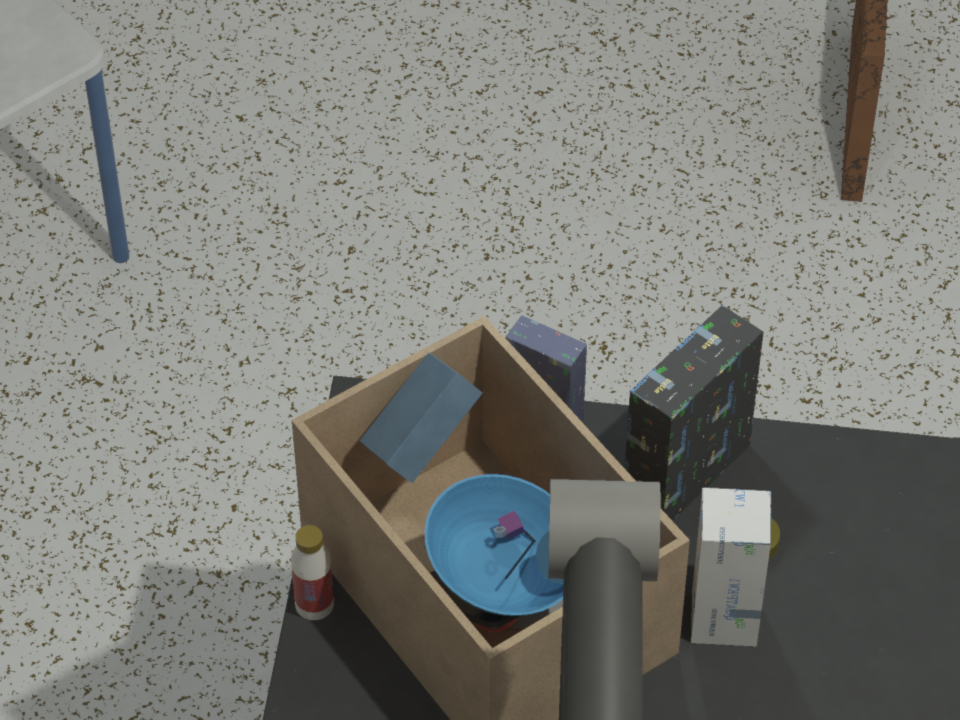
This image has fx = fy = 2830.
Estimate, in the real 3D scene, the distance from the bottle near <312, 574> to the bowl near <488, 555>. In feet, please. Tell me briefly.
The distance of the bottle near <312, 574> from the bowl near <488, 555> is about 0.6 feet.
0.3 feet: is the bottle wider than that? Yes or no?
no
